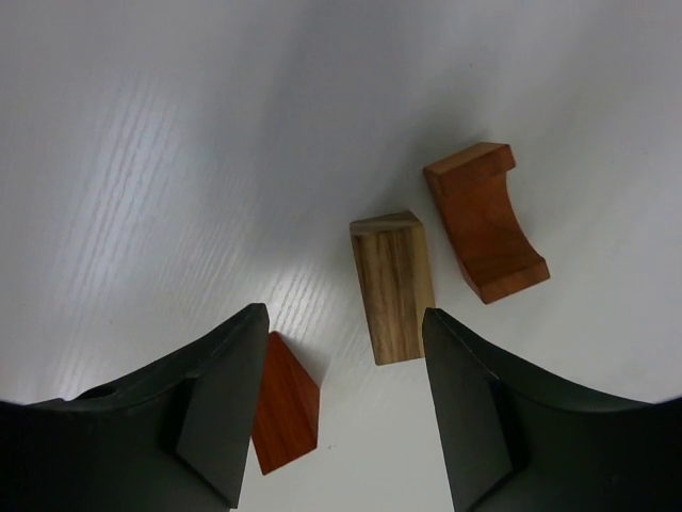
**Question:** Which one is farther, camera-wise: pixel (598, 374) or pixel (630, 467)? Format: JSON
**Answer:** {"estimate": "pixel (598, 374)"}

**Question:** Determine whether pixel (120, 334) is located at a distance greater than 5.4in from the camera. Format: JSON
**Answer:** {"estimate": true}

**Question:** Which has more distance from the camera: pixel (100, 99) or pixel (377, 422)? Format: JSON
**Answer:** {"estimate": "pixel (377, 422)"}

